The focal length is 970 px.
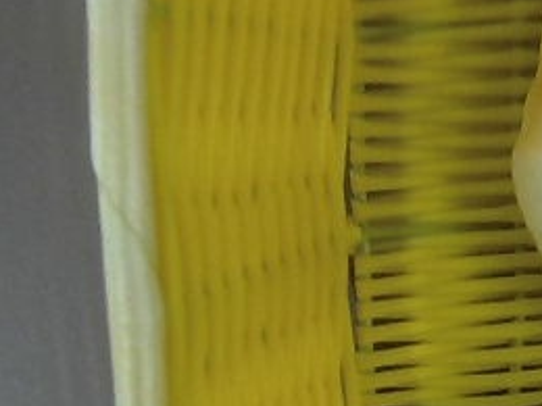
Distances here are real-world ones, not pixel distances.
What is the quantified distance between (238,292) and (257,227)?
13 millimetres

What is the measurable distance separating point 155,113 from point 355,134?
6.2 cm

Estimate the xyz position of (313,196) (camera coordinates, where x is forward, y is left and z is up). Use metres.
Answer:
(0.204, -0.009, 0.001)

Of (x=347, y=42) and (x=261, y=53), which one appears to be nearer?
(x=261, y=53)

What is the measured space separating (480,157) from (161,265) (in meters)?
0.082

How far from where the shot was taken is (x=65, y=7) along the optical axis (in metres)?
0.218

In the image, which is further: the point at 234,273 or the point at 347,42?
the point at 347,42

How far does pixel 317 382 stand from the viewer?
0.207m

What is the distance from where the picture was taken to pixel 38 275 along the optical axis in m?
0.228

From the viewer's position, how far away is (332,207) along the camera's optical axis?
8.24 inches

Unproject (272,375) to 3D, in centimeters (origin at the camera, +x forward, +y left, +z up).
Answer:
(19.2, 0.0, -3.4)

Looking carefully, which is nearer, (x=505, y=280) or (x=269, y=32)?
(x=269, y=32)

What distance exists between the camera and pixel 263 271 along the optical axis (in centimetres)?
19.0

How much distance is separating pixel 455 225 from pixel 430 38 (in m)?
0.041

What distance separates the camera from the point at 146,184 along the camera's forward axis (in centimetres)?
16.0

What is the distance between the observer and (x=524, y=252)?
21.0cm

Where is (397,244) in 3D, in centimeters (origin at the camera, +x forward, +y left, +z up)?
(21.5, -2.8, -0.9)

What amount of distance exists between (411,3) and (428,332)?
0.072 m

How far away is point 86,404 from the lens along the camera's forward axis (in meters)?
0.233

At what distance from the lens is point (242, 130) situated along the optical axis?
0.605 feet
